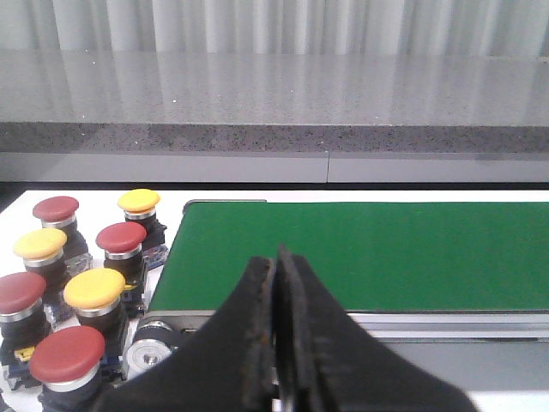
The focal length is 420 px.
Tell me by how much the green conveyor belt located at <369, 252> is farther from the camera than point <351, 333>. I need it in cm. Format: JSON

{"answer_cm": 25.3}

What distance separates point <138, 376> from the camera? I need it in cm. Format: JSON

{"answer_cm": 6.1}

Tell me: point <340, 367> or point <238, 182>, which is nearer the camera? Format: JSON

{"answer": "point <340, 367>"}

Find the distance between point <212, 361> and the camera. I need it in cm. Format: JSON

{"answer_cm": 6.6}

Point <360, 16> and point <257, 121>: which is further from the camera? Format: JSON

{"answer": "point <360, 16>"}

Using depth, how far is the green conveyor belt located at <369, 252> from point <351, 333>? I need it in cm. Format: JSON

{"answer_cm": 26.1}

